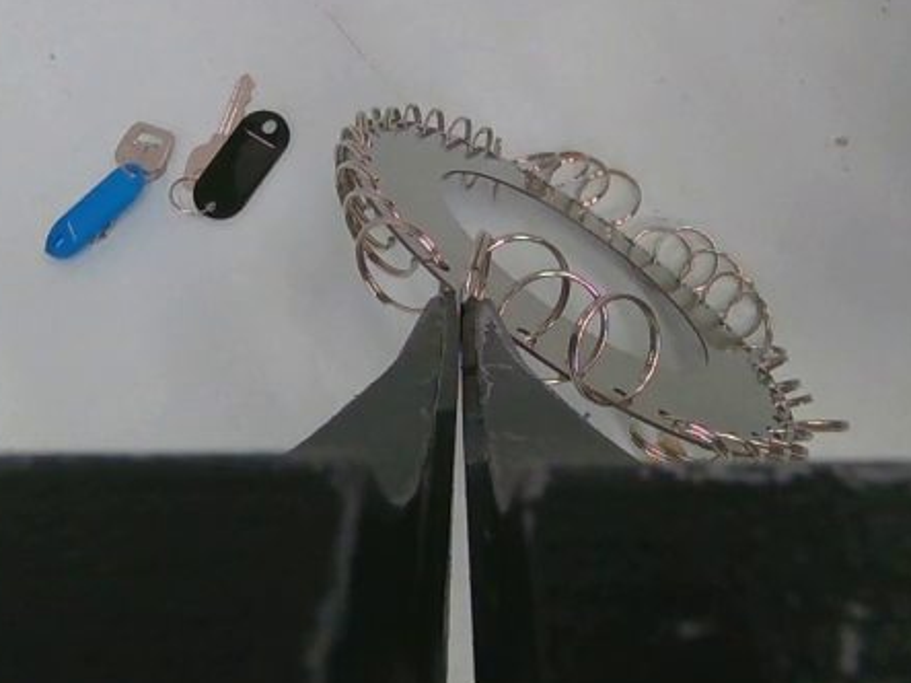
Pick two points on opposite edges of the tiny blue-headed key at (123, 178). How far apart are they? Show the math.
Real span ≈ 6.4 cm
Edge pixels: (61, 259), (163, 129)
Span in the image = √((163 - 61)² + (259 - 129)²) = 165 px
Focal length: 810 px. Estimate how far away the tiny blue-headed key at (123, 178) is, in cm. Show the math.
Depth = focal length × real span / span in the image = 810 × 6.4 / 165 = 31.4 cm
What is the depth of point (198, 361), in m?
0.29
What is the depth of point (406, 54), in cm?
32.5
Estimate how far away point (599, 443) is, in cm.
8.3
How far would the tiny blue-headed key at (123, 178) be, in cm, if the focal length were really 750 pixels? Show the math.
Depth = focal length × real span / span in the image = 750 × 6.4 / 165 = 29.1 cm
